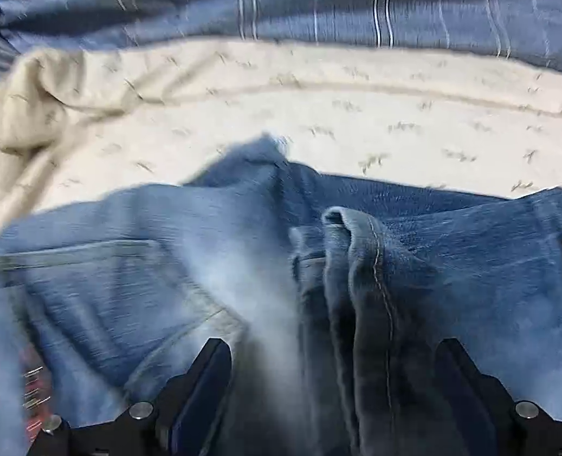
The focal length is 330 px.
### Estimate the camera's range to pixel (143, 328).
132 millimetres.

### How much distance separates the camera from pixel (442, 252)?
Roughly 151 millimetres from the viewpoint.

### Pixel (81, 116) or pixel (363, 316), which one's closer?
That would be pixel (363, 316).

